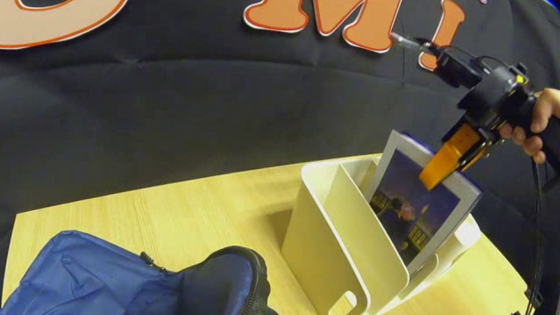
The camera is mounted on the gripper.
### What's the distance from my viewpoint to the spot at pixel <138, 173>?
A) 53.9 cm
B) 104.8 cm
A

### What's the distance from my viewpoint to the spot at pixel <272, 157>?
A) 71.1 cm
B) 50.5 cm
A

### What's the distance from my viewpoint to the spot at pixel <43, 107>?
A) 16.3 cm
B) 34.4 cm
B

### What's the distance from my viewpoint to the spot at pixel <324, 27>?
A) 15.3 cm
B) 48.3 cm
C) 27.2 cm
B

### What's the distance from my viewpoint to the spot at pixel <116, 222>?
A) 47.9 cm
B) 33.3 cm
A

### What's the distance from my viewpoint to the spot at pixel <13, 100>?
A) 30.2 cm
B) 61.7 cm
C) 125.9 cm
A

